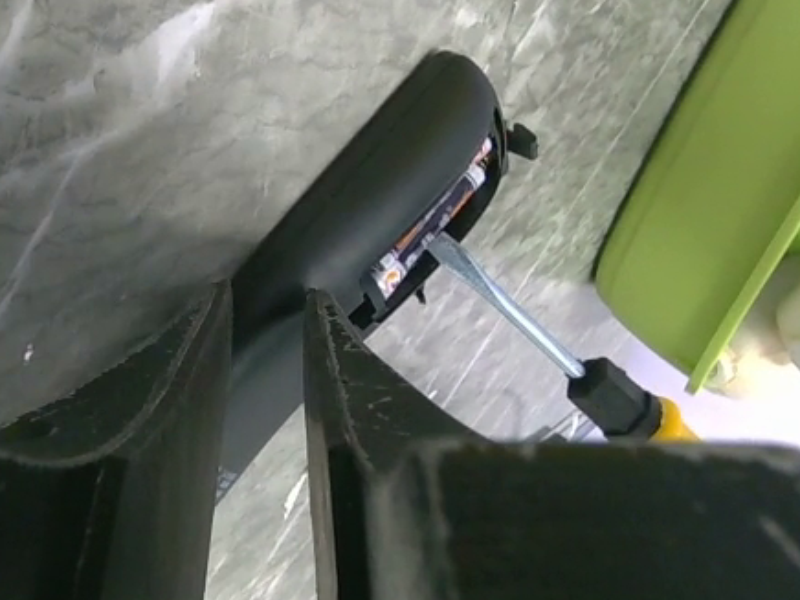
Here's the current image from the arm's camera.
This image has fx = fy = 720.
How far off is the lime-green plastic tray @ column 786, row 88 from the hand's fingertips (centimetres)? I estimate 31.5 centimetres.
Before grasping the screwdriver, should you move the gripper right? Yes
